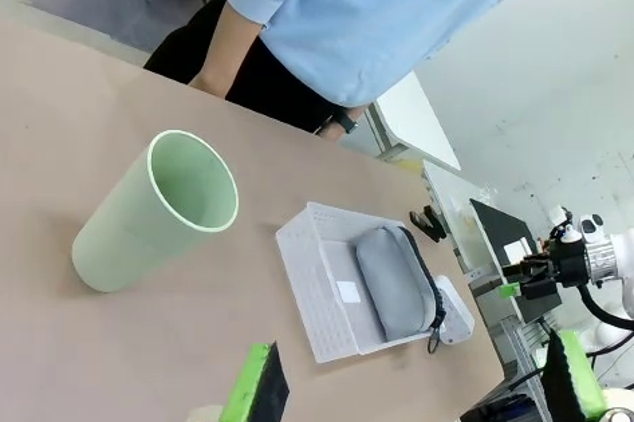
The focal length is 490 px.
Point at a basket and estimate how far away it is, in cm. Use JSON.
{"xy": [317, 240], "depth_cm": 62.1}
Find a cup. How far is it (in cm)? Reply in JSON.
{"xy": [144, 212], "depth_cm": 32.0}
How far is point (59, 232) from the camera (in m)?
0.383
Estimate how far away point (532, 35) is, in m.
2.634
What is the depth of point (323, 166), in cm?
89.1
